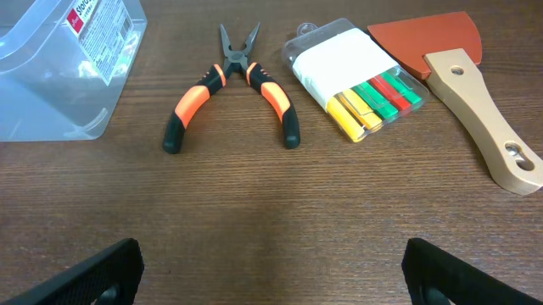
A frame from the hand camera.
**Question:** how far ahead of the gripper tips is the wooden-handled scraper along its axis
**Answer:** It's 16 cm.

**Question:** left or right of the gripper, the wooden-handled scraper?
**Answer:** The wooden-handled scraper? right.

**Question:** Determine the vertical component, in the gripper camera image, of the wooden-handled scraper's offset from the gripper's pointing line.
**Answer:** A correction of 3 cm up.

